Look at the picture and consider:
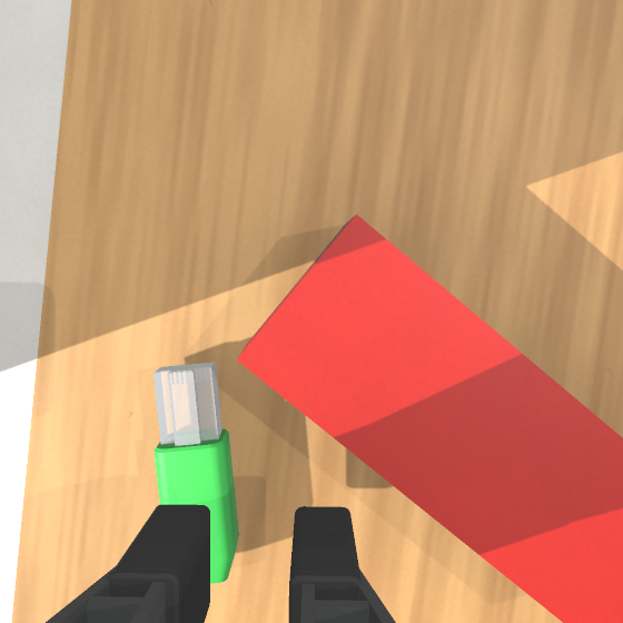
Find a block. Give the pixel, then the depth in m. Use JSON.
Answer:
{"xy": [453, 421], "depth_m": 0.108}

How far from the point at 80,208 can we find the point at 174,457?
2.20 inches

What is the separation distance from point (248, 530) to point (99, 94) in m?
0.099

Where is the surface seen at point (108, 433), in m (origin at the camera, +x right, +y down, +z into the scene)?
(-0.044, 0.026, 0.130)

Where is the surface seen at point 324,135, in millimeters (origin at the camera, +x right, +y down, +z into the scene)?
(3, -38, 127)

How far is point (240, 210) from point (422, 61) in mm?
50

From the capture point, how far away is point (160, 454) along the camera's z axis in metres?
0.117

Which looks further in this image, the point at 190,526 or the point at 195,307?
the point at 195,307

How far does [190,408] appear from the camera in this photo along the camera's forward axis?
4.64 inches

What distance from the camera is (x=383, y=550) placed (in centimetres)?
13.4

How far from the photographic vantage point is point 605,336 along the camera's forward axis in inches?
5.20

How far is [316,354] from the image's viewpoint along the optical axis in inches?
4.19

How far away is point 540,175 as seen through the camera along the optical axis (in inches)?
5.09

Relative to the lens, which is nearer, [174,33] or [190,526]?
[190,526]

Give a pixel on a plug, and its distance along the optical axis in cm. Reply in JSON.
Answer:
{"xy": [197, 455], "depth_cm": 11.7}

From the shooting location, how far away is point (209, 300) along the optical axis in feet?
0.422

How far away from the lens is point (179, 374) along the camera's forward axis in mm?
117

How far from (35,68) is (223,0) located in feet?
0.137
